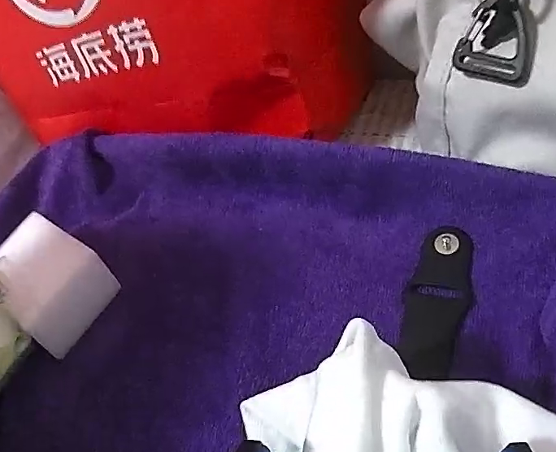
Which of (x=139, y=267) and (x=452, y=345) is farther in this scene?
(x=139, y=267)

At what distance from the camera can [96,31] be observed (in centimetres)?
24.2

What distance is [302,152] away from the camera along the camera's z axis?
9.04 inches

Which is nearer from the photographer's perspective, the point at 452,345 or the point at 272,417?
the point at 272,417

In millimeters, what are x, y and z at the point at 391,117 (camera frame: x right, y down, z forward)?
(66, -67, 294)

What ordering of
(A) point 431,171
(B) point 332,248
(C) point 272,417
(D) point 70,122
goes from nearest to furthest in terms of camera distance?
1. (C) point 272,417
2. (A) point 431,171
3. (B) point 332,248
4. (D) point 70,122

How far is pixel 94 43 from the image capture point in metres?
0.250

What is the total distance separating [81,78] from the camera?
27.5cm

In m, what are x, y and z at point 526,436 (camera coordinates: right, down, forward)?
(0.062, 0.053, 0.107)

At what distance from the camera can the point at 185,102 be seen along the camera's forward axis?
259 mm

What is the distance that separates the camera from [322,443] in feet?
0.373

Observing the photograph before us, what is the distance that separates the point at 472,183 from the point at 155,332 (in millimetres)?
153

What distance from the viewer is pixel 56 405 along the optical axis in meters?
0.210

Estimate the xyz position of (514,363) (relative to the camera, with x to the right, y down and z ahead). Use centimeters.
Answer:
(8.5, 4.8, 16.0)

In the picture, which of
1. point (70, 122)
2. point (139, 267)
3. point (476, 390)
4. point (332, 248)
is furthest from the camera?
point (70, 122)

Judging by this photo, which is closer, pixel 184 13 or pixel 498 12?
pixel 498 12

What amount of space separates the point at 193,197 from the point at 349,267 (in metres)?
0.103

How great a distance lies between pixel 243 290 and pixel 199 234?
4.8 centimetres

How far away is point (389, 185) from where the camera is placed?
0.703 feet

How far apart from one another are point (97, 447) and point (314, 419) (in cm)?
12.0

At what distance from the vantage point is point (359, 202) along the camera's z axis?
0.225 m

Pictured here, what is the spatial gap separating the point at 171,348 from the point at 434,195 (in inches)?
5.17

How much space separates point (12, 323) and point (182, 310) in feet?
0.296
